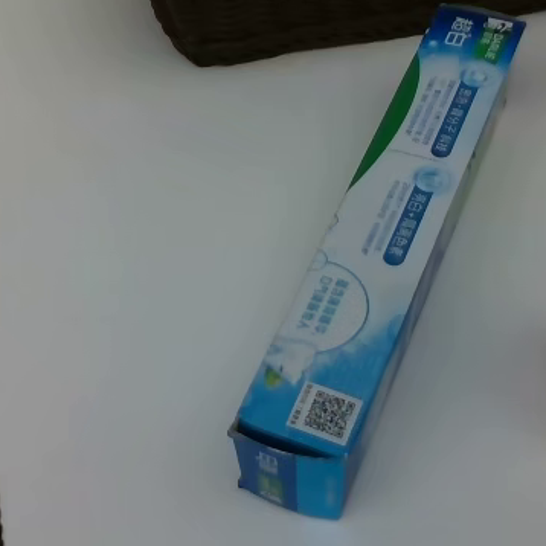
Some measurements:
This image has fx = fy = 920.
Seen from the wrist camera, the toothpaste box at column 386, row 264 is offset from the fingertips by 40 millimeters to the right.
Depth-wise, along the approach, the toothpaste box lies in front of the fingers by 220 millimeters.
